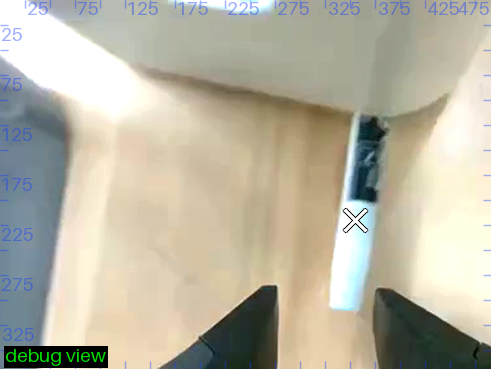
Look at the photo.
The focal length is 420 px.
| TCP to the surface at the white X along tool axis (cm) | 1.8 |
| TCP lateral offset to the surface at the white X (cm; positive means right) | 0.7 |
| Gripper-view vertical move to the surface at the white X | up |
